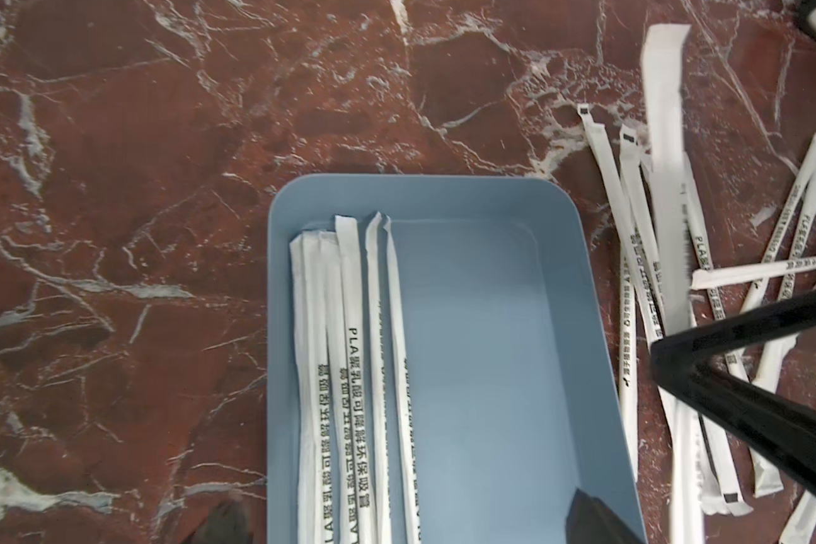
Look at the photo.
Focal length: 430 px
Q: Is the tray at pixel (512, 379) leftward or rightward of the gripper?
A: Right
Q: tcp to the tray at pixel (512, 379) along the approach axis, how far
A: 6 in
